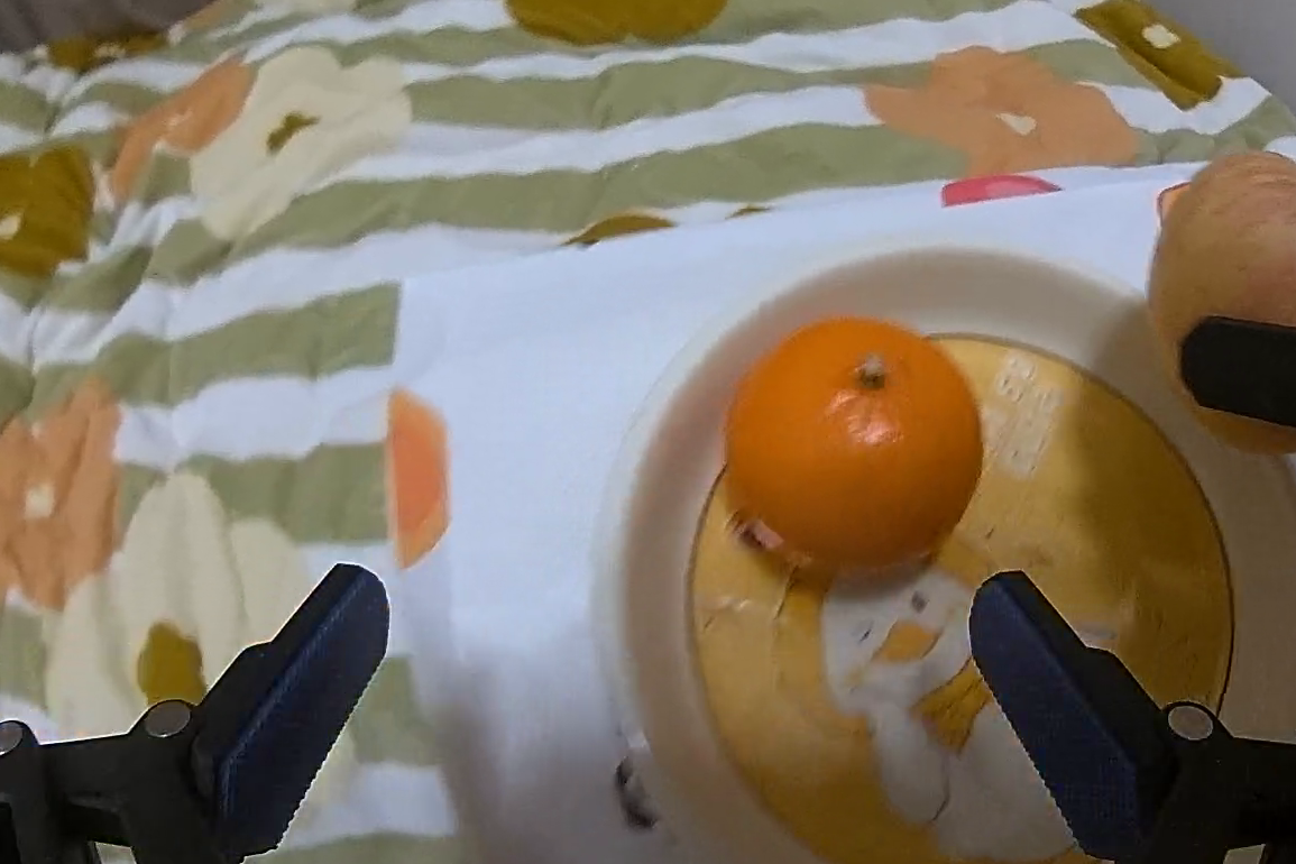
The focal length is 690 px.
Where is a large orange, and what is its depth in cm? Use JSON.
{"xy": [852, 430], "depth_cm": 13.7}
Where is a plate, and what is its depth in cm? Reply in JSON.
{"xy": [814, 738], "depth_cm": 14.3}
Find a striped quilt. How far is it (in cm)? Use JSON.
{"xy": [159, 242], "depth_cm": 52.3}
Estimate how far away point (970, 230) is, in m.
0.248
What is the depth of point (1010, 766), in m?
0.135
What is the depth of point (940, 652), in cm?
15.4
